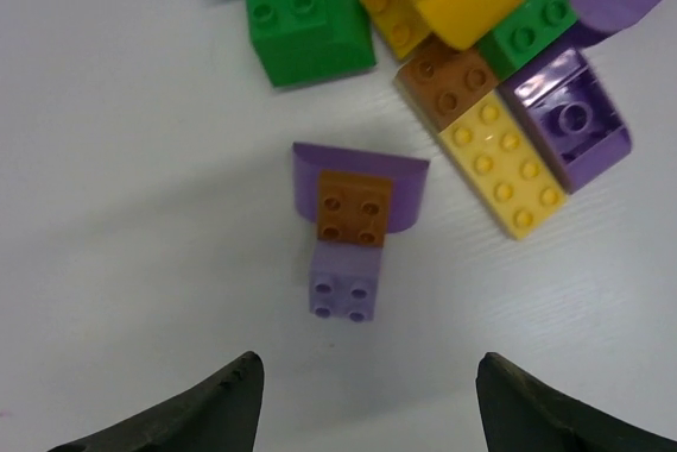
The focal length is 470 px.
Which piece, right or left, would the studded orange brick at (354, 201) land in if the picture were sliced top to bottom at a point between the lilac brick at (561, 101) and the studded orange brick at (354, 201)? left
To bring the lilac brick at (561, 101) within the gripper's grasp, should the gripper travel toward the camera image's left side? no
